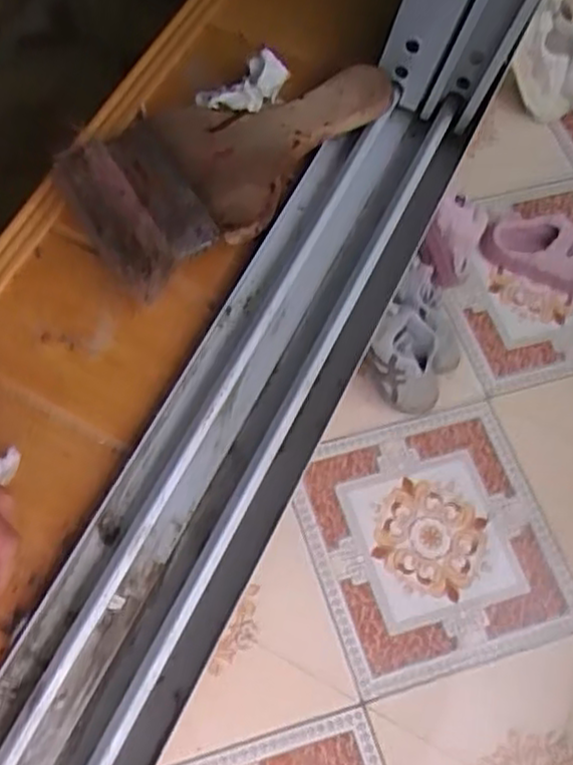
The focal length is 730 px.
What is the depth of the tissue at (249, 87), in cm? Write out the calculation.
Opposite edges: (199, 106), (275, 53)
True size across the line of sight: about 5.3 cm
Size in pixels = sqrt((275 - 199)^2 + (106 - 53)^2) = 93 px
Depth = focal length * true size / size in pixels = 730 * 5.3 / 93 = 41.6 cm
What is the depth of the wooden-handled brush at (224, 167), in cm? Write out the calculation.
Opposite edges: (91, 238), (382, 69)
True size across the line of sight: about 18.7 cm
Size in pixels = sqrt((382 - 91)^2 + (238 - 69)^2) = 337 px
Depth = focal length * true size / size in pixels = 730 * 18.7 / 337 = 40.5 cm
